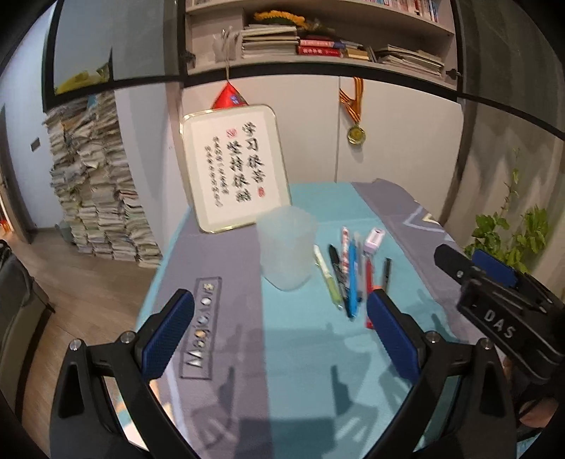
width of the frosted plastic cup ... 7 centimetres.
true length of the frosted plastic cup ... 12 centimetres.
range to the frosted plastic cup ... 29 centimetres.
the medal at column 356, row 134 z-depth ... 63 centimetres.
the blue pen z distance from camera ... 25 centimetres.
